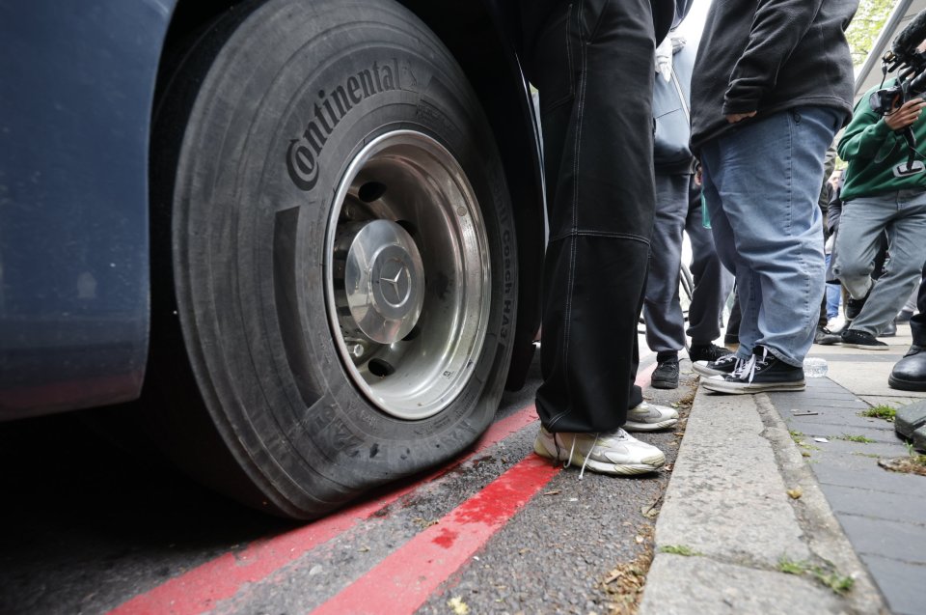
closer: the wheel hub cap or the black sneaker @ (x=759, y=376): wheel hub cap
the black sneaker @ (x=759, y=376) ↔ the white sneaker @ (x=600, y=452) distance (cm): 80
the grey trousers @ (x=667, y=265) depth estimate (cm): 201
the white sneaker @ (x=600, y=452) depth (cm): 114
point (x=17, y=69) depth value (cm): 57
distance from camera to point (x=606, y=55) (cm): 112
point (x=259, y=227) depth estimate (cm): 81
